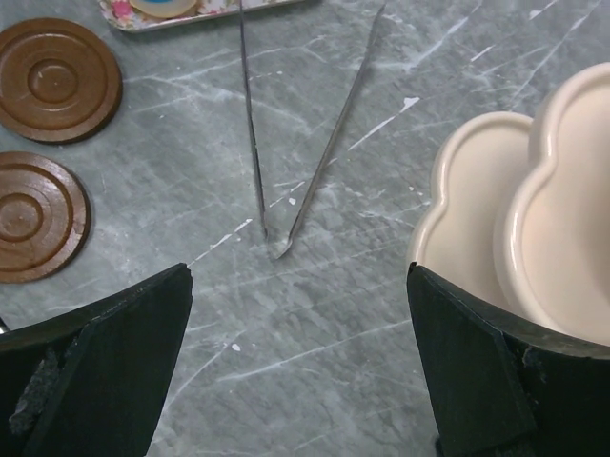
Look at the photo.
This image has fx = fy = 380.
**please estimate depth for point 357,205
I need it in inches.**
14.4 in

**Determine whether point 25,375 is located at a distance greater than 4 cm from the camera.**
yes

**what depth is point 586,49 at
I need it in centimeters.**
43.2 cm

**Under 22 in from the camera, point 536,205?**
yes

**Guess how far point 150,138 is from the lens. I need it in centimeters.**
33.9 cm

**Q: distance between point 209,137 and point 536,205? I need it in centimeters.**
27.4 cm

